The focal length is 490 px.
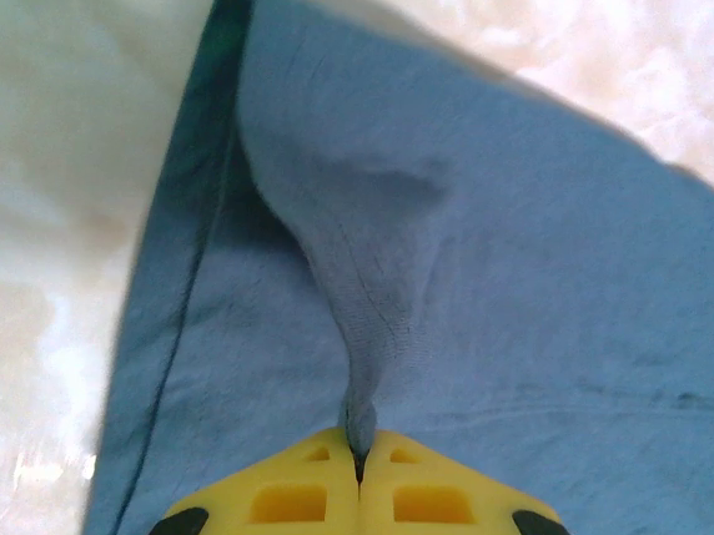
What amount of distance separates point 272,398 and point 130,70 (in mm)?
98

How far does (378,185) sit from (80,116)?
83 mm

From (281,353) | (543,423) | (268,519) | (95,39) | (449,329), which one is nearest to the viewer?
(268,519)

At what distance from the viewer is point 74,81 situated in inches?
4.46

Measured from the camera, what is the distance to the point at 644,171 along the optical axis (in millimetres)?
207

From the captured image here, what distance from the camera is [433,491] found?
0.231 feet

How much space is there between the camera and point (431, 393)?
0.575 feet

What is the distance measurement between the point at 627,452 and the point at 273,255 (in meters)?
0.209

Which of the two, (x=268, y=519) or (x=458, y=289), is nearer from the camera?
(x=268, y=519)

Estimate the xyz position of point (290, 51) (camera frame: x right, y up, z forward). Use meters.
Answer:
(-0.018, 0.059, 0.134)

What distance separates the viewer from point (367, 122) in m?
0.147

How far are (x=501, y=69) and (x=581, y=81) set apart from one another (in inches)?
1.54

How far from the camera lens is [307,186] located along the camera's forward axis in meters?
0.144

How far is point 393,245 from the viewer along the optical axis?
0.521ft

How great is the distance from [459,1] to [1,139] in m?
0.132

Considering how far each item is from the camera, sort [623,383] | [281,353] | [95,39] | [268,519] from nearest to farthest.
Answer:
[268,519] → [95,39] → [281,353] → [623,383]

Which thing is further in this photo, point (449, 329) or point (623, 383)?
point (623, 383)

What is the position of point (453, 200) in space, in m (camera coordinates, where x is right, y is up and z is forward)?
(0.033, 0.023, 0.166)

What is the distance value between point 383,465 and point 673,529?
30.2 centimetres

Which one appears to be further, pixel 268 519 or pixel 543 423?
pixel 543 423

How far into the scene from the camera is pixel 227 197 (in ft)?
0.438

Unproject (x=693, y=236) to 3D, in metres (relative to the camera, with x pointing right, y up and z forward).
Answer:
(0.158, 0.015, 0.229)

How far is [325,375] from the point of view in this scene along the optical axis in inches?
6.18
